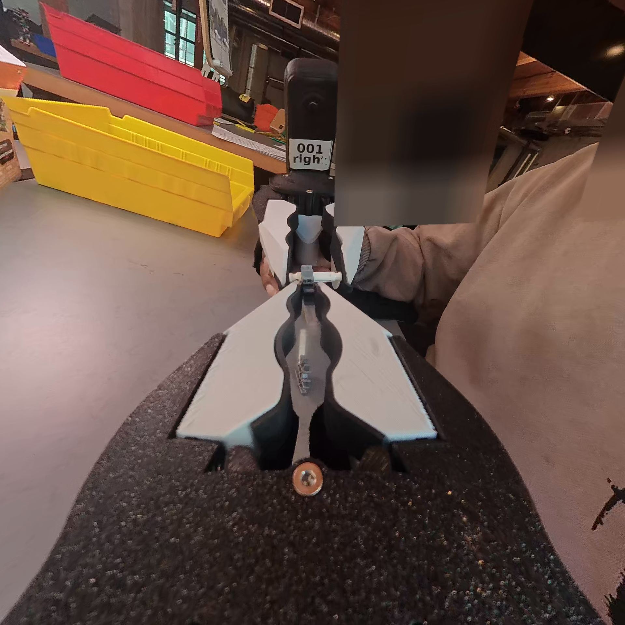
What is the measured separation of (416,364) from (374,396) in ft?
0.067

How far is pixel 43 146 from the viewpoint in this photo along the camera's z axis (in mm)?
356

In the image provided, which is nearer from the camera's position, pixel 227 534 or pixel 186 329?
pixel 227 534

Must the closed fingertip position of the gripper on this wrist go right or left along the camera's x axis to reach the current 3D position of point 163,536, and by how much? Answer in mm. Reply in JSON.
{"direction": "left", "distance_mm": 25}

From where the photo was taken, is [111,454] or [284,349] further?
[284,349]

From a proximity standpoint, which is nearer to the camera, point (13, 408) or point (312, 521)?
point (312, 521)

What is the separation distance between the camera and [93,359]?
7.94 inches

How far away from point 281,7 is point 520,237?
6.765m

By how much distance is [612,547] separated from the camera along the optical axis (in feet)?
0.478

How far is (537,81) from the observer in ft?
14.248

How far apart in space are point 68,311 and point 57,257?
0.096m

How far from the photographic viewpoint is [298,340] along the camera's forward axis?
0.298m

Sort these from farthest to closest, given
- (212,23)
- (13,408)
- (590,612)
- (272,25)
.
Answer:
1. (272,25)
2. (212,23)
3. (13,408)
4. (590,612)

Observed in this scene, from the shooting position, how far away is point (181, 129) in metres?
0.575

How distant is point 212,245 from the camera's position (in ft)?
1.369

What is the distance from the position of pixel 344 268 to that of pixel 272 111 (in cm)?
352.1

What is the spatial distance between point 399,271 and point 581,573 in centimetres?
32.4

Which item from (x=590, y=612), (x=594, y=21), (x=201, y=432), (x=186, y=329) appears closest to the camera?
(x=590, y=612)

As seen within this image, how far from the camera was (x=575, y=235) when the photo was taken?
234 millimetres

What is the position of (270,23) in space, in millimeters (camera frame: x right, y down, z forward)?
(-777, -5278, 4796)

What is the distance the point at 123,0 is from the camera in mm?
3662

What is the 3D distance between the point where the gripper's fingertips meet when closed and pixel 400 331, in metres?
0.269

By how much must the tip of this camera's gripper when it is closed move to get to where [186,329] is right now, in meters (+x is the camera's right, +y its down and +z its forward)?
(-0.123, 0.031, 0.104)

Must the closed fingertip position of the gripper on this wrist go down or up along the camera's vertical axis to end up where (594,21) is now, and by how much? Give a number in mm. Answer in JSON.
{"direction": "up", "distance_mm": 3021}

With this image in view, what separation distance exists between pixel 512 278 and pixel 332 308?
0.246 metres

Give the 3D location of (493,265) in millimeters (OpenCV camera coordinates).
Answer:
(201, -53, 291)

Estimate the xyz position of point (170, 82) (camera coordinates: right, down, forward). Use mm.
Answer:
(-303, -490, 560)
